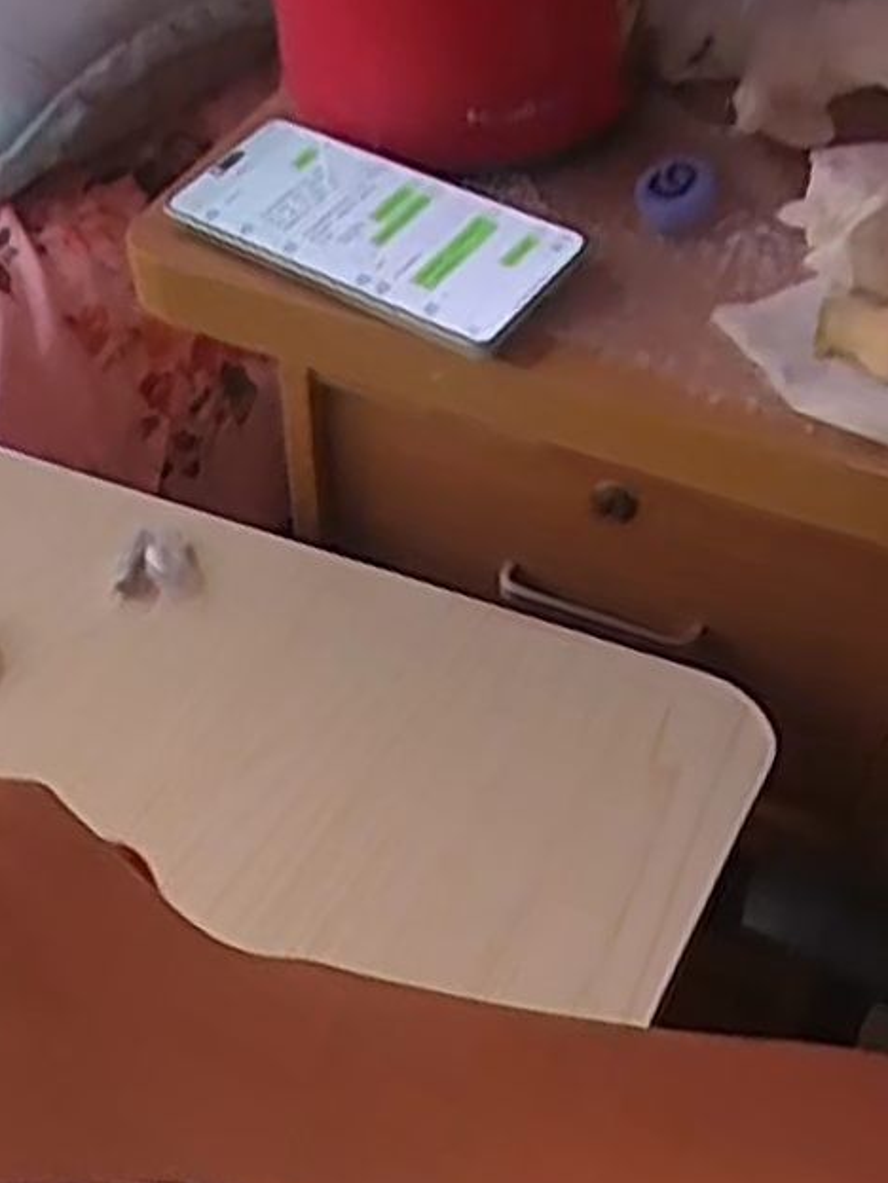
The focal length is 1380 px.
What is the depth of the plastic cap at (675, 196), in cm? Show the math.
Edges: (633, 196), (716, 196)
Actual size parallel to the image plane ≈ 3.3 cm
Size in pixels = 716 - 633 = 83 px
Distance from the camera = focal length · actual size / size in pixels = 1380 · 3.3 / 83 = 54.9 cm
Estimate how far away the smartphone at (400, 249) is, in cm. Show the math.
Edges: (202, 170), (540, 302)
Actual size parallel to the image plane ≈ 14.1 cm
Size in pixels = √((540 - 202)² + (302 - 170)²) = 363 px
Distance from the camera = focal length · actual size / size in pixels = 1380 · 14.1 / 363 = 53.6 cm
